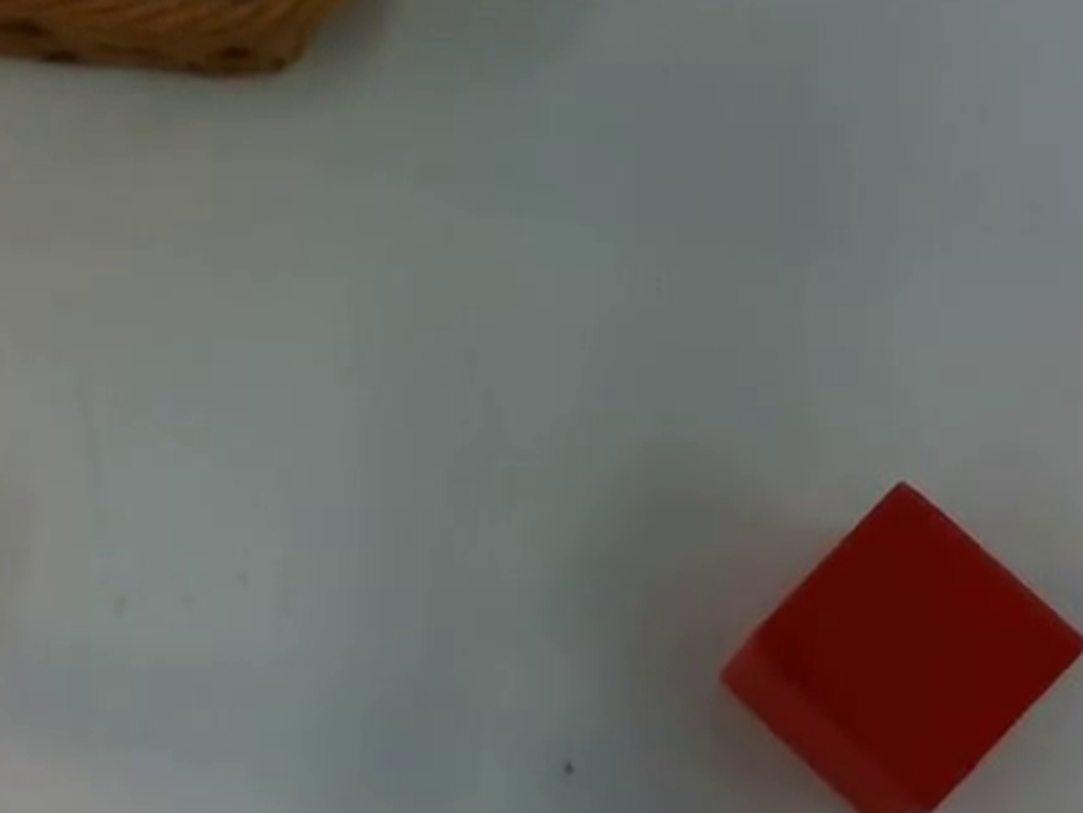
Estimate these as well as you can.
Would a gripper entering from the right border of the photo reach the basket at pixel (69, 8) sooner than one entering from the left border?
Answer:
no
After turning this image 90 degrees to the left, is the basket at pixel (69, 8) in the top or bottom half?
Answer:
bottom
